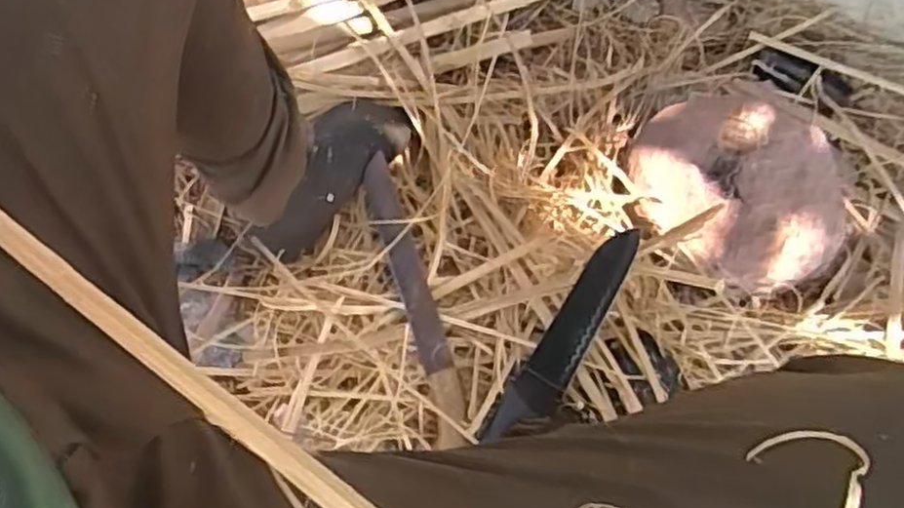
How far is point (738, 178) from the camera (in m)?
0.704
